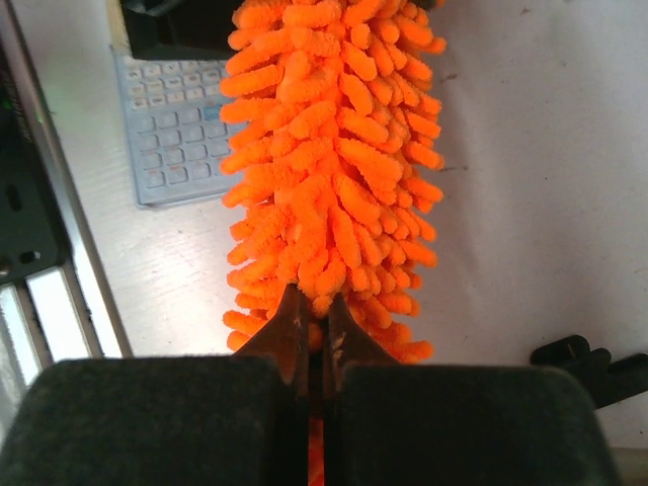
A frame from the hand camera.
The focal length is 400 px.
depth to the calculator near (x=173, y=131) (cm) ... 22.3
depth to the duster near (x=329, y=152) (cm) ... 12.8
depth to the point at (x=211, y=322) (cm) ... 23.6
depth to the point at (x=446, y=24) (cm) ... 24.4
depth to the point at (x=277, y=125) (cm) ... 12.7
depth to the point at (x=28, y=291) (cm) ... 23.9
